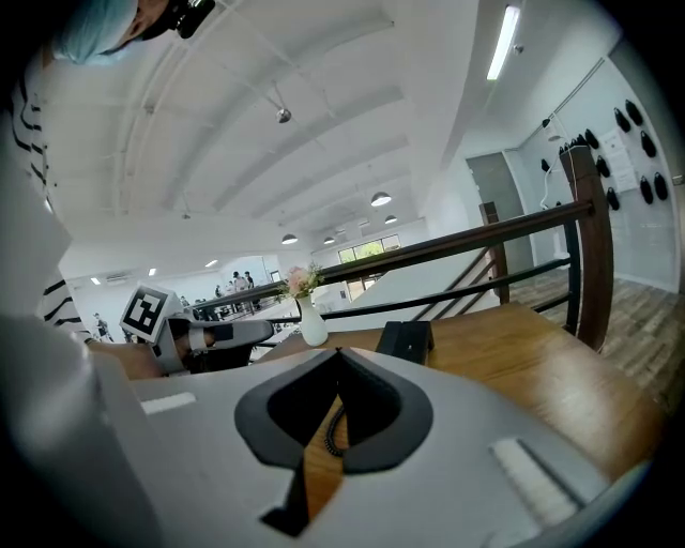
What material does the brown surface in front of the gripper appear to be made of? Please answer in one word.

Wood

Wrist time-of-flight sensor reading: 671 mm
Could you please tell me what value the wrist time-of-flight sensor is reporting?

671 mm

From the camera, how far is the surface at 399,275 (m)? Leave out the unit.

2.23

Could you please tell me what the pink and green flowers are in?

The flowers are in a white vase.

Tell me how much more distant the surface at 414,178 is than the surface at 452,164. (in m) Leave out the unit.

1.88

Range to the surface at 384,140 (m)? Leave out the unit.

3.61

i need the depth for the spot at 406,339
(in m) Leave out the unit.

0.42

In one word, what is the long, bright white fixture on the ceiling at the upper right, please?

Light

